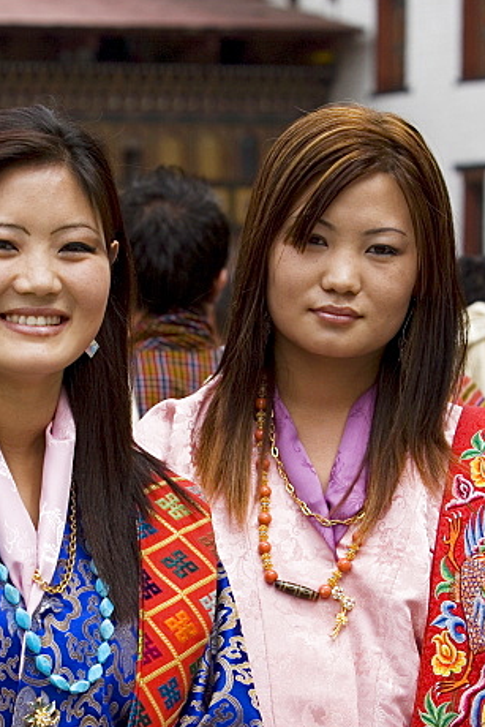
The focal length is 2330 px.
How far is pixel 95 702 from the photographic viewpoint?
2.08 meters

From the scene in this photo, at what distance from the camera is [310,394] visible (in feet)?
8.24

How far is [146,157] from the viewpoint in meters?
25.9

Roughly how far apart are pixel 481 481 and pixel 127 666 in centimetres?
49

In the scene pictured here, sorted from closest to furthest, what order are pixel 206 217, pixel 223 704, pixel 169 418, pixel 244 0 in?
1. pixel 223 704
2. pixel 169 418
3. pixel 206 217
4. pixel 244 0

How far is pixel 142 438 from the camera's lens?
8.47 feet

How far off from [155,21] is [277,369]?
2324cm

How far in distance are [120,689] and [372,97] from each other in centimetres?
2458

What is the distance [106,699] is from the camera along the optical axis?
209cm

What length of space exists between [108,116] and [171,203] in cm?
2197

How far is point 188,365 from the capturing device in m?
4.06

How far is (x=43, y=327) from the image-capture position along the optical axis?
214cm

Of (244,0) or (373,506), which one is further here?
(244,0)

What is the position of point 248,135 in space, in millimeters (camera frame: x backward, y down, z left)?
(-26371, -2552, -69)

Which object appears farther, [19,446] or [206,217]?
[206,217]

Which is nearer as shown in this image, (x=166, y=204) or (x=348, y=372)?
(x=348, y=372)

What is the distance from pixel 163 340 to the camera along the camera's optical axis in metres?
4.09

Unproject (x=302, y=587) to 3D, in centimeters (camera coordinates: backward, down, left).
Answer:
(-237, 23, -6)

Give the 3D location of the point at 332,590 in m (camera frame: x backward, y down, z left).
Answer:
(-2.37, 0.23, -0.09)

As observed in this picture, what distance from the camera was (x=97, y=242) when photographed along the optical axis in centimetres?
219

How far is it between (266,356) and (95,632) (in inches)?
20.6

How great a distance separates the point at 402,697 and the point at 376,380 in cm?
36

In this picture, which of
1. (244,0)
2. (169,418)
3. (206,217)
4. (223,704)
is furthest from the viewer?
(244,0)
